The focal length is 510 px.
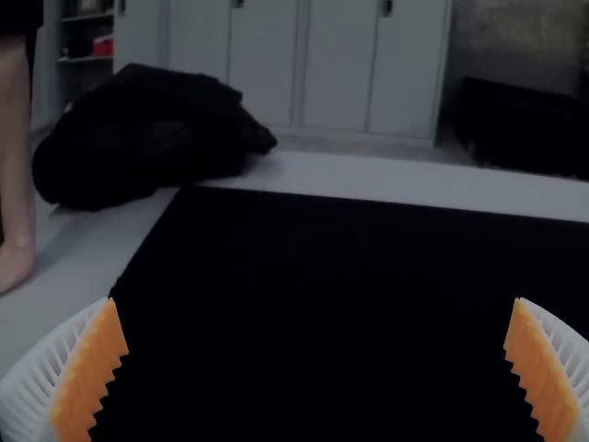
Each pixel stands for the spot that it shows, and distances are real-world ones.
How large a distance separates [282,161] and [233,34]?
8.466 feet

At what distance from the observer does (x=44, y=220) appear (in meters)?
0.721

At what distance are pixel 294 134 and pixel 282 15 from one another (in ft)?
2.892

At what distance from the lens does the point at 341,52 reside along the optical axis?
3269 millimetres

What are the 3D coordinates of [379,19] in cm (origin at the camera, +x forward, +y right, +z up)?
(313.4, 39.2, 141.4)

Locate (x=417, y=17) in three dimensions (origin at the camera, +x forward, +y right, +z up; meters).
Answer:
(3.105, 0.650, 1.440)

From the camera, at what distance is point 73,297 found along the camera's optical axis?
0.548 metres

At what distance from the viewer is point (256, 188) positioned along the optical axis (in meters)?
0.878

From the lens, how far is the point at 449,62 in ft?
12.294

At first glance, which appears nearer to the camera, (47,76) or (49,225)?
(49,225)

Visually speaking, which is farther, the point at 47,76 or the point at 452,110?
the point at 452,110

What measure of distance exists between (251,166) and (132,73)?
0.308 m

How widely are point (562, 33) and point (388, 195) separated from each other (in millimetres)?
3648

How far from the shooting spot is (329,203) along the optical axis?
80.7 centimetres

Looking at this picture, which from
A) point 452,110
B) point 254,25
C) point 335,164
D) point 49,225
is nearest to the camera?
point 49,225

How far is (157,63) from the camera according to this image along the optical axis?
3251mm

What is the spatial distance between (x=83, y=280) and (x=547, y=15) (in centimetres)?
406.9

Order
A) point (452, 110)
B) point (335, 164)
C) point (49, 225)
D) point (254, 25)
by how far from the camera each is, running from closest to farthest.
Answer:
point (49, 225), point (335, 164), point (254, 25), point (452, 110)

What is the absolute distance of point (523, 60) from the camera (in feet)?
12.100

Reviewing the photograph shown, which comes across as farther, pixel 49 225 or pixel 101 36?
pixel 101 36

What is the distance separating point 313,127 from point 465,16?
1542 millimetres

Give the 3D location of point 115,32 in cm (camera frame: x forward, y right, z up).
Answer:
(281.4, -134.1, 128.6)

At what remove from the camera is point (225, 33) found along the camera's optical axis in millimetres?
3224
